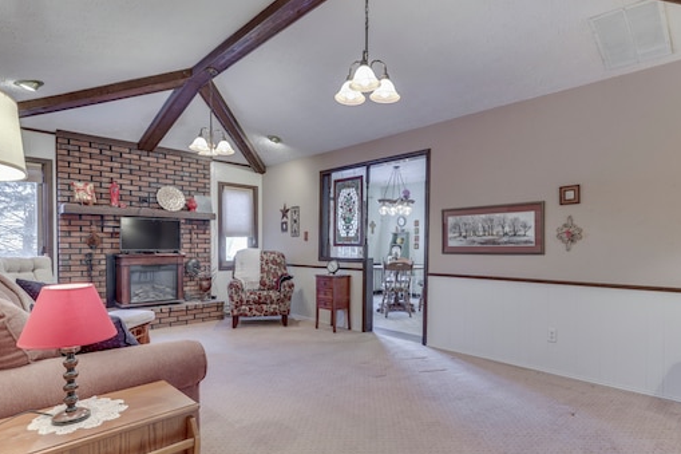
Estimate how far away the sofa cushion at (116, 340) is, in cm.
185.2
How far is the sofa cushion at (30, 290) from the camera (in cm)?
251.3
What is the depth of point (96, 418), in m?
1.334
